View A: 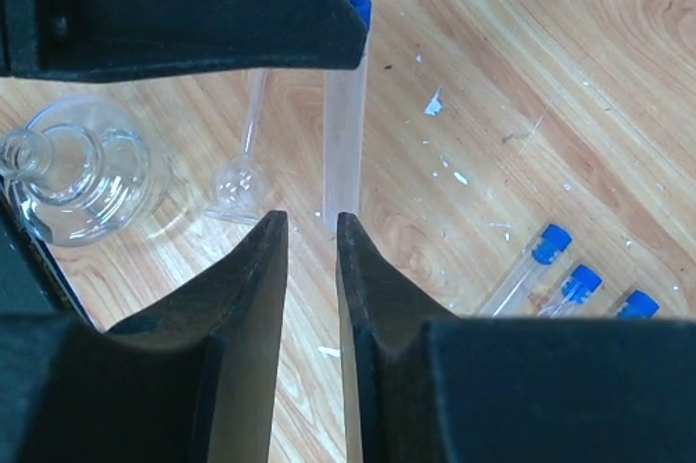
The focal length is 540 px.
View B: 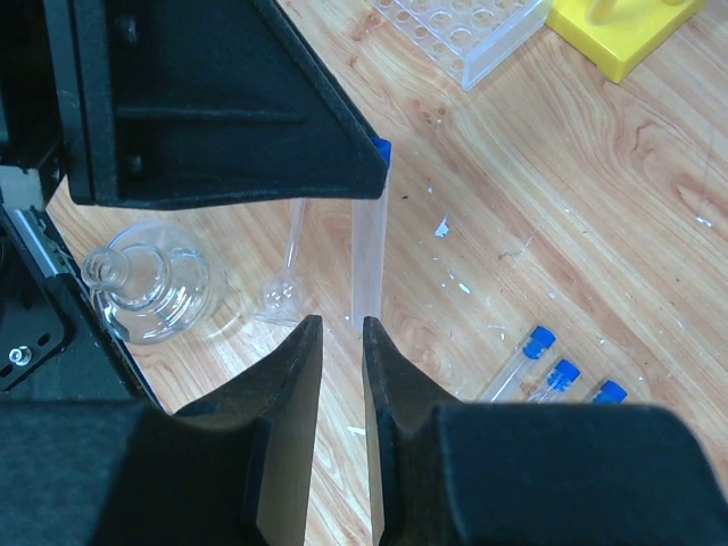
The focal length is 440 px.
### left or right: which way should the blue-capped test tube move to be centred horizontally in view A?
left

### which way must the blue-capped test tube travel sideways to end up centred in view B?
left

